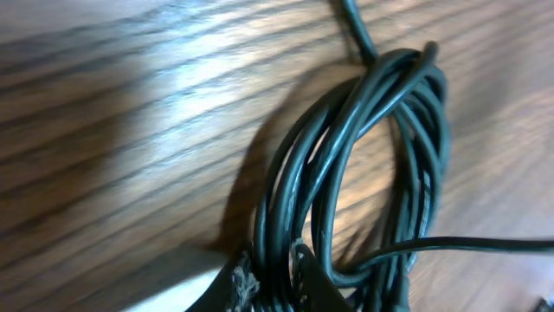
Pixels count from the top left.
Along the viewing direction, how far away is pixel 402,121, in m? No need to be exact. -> 0.13 m
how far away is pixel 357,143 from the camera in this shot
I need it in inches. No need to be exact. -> 5 in
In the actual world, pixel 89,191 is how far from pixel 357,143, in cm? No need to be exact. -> 10 cm
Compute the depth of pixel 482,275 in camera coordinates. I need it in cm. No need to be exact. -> 26 cm
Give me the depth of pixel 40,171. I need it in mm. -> 64 mm
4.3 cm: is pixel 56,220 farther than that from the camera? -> Yes
